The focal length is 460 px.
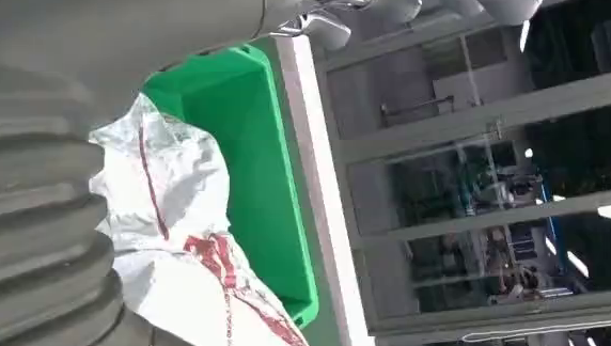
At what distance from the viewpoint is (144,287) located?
0.753ft

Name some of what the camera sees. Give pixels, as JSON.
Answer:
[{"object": "box", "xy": [248, 131]}]

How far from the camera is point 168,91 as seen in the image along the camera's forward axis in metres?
0.543

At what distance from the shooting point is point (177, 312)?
23.5 centimetres

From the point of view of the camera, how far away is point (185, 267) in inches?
10.13
